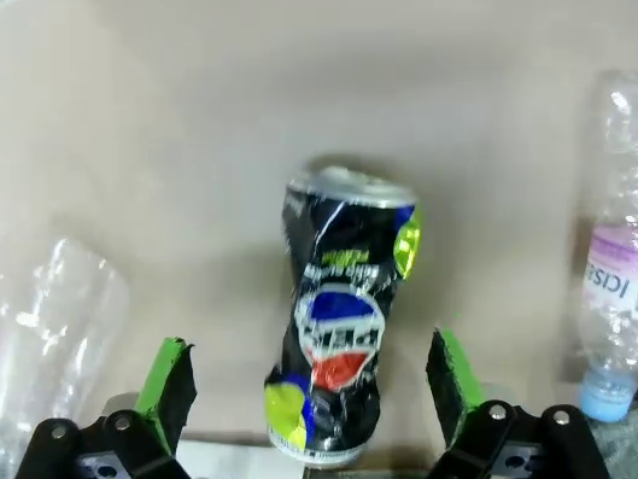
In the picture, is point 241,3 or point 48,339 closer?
point 241,3

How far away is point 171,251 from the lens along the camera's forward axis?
0.229m

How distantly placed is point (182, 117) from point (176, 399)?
14.9 cm

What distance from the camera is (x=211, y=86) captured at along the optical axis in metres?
0.206

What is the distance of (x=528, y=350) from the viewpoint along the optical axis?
21.6 centimetres

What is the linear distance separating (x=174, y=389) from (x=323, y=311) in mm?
76

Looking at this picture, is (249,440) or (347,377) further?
(249,440)

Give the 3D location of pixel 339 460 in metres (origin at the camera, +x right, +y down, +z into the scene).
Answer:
(0.011, 0.105, 0.190)

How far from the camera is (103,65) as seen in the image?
210 millimetres

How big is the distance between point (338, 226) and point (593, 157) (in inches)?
5.52

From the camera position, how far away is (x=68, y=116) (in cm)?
21.9

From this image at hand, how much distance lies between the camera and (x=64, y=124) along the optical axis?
0.722 ft

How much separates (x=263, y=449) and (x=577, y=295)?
20.2cm

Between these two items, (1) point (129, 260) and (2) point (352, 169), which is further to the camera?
(1) point (129, 260)

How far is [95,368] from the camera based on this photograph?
0.839 ft

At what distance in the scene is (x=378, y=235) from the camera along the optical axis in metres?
0.166

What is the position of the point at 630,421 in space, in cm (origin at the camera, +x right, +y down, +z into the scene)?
(18.2, 10.6, 19.2)

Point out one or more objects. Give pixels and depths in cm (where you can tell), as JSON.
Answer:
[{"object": "black can", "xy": [341, 317], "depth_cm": 17.7}, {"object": "small water bottle", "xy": [631, 281]}]
